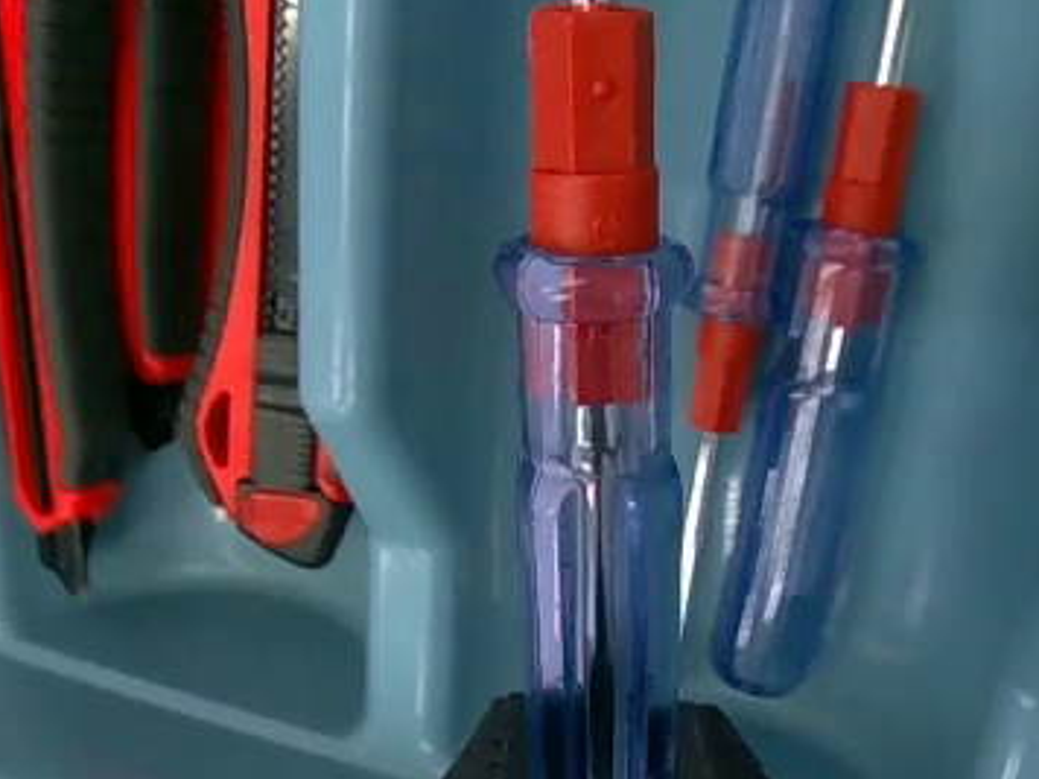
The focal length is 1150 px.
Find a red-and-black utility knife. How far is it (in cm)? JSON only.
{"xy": [255, 447], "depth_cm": 23.5}
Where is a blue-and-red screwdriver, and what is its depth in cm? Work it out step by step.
Position in the image: (812, 439)
Opposite edges: (801, 262), (898, 283)
Size in the image = √((898 − 801)² + (283 − 262)²) = 99 px
Physical size ≈ 1.8 cm
Depth = focal length × physical size ÷ size in the image = 1150 × 1.8 ÷ 99 = 20.9 cm
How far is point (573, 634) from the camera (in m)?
0.126
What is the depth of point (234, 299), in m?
0.230
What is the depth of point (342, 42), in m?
0.170
